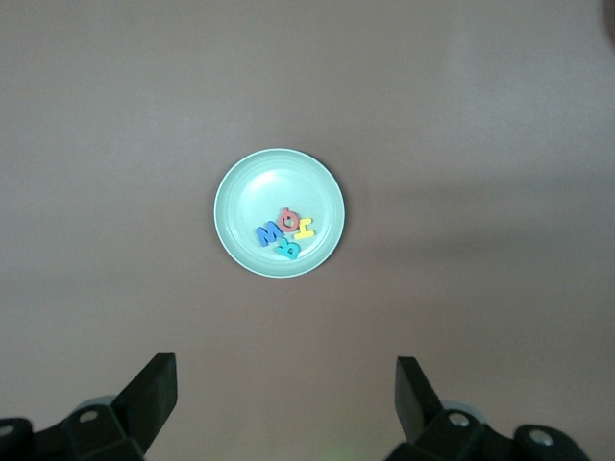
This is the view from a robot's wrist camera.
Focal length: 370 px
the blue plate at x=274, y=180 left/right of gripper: left
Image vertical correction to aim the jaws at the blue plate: up
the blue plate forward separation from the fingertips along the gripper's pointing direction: 16.7 inches
